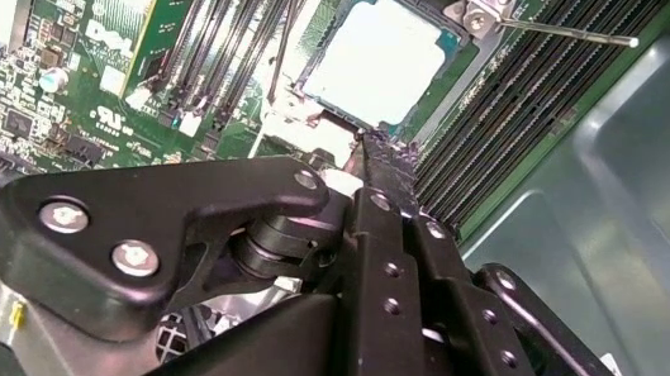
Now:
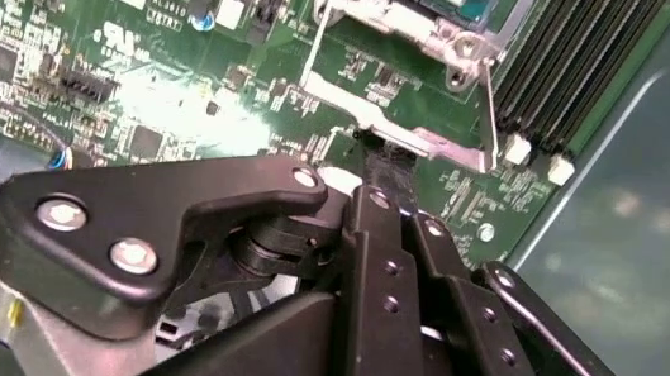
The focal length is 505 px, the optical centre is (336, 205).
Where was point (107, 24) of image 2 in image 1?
[100, 107]
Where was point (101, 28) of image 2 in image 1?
[96, 109]
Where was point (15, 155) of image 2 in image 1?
hidden
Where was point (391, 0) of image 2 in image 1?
[321, 115]
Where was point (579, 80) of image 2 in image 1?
[472, 184]
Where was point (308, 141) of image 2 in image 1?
hidden
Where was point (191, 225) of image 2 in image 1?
on the gripper
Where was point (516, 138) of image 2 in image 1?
hidden
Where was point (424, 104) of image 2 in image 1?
hidden
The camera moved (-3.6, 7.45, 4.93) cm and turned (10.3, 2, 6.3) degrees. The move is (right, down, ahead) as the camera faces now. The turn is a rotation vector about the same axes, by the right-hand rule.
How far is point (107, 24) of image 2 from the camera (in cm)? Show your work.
Same point in image 1: (100, 107)
Lens distortion: small
Corrected for the turn = (100, 107) rotated by (-10.3, -2, -6.3) degrees = (77, 225)
Disparity in y = 225 - 24 = 201 px
Pixels from centre = 225 - 205 = 20 px
Depth = (focal length * move down - pixels from centre * move ahead) / disparity = (505 * 7.45 - 20 * 4.93) / 201 = (3762.25 - 98.6) / 201 = 3663.65 / 201 = 18.2 cm
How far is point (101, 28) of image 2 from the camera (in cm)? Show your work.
Same point in image 1: (96, 109)
Lens distortion: small
Corrected for the turn = (96, 109) rotated by (-10.3, -2, -6.3) degrees = (73, 228)
Disparity in y = 228 - 28 = 200 px
Pixels from centre = 228 - 205 = 23 px
Depth = (focal length * move down - pixels from centre * move ahead) / disparity = (505 * 7.45 - 23 * 4.93) / 200 = (3762.25 - 113.39) / 200 = 3648.86 / 200 = 18.2 cm
